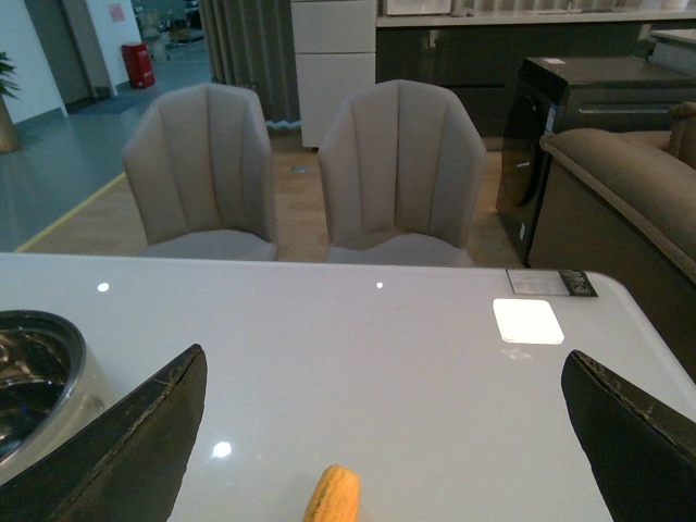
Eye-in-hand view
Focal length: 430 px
Say the depth of point x=71, y=464.
Answer:
About 0.064 m
Work out how far point x=662, y=426 is from point x=480, y=150.
Answer:
About 1.094 m
what is distance of point x=662, y=426 to the camera
Answer:
About 0.074 m
I need to know: is point x=401, y=347 over 0.3 m from the camera? Yes or no?
Answer:
Yes
